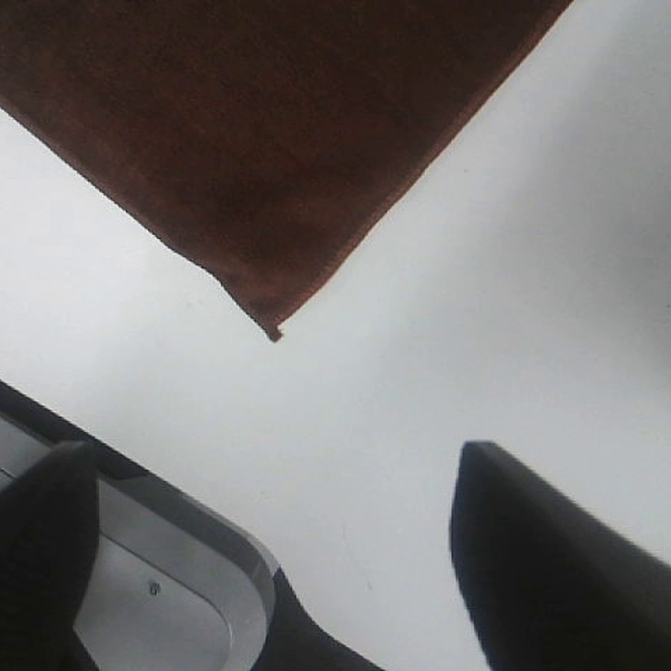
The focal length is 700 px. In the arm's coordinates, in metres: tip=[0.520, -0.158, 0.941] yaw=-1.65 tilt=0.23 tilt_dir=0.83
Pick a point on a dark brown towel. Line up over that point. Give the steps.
Dark brown towel: pixel (256, 129)
Spot straight below the gripper: (345, 288)
Gap right in the image ≈ -0.039 m
Gap up in the image ≈ 0.067 m
Image right, in the arm's axes = (cos(yaw), sin(yaw)) = (cos(-1.65), sin(-1.65)) = (-0.079, -0.997)
Image up, in the arm's axes = (-sin(yaw), cos(yaw)) = (0.997, -0.079)
Move = gap right * image right + gap up * image up = -0.039 * (-0.079, -0.997) + 0.067 * (0.997, -0.079) = (0.070, 0.034) m
Goal = tip + move = (0.520, -0.158) + (0.070, 0.034) = (0.590, -0.124) m
Length of the move = sqrt(0.070^2 + 0.034^2) = 0.078 m
Lined up already (within 0.02 m)? 0.078 >= 0.02, so no
